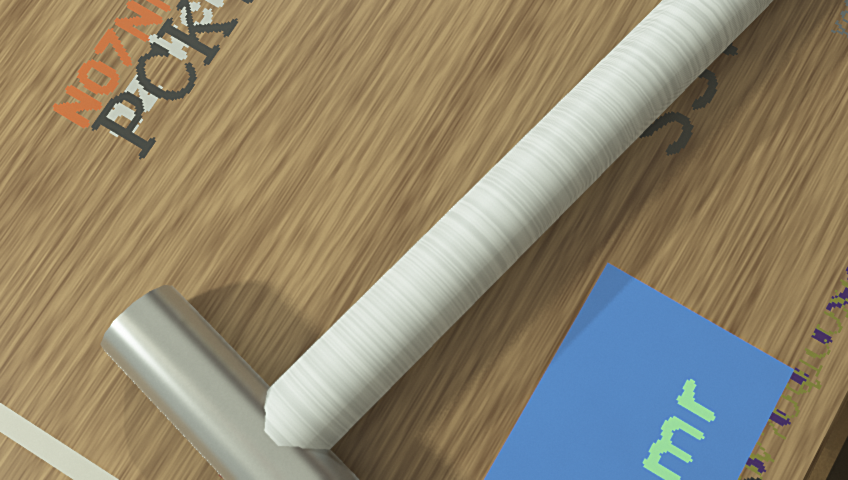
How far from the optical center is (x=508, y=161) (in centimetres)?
28.1

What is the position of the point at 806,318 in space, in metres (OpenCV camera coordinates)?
(0.117, 0.024, 0.291)

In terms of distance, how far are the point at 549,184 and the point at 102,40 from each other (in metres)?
0.15

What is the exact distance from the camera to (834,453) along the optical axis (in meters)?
1.03

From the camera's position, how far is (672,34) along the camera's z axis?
284 millimetres

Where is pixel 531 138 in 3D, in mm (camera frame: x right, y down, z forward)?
(32, -30, 282)

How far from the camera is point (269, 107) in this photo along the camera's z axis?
0.31 metres

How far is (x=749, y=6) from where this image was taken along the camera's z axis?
29.0cm

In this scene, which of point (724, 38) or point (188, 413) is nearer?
point (188, 413)

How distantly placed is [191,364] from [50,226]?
7.5 cm

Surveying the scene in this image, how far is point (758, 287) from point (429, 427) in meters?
0.11

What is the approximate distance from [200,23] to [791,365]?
21.7 centimetres

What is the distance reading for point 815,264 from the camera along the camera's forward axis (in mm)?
295

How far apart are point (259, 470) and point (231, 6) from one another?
153 millimetres

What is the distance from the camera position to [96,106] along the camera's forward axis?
30.8 cm

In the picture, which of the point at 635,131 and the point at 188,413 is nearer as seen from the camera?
the point at 188,413

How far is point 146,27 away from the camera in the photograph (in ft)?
1.03

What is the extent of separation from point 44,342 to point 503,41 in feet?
0.57

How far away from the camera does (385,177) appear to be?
302 millimetres

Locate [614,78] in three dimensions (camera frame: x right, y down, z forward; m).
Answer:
(0.057, -0.048, 0.282)
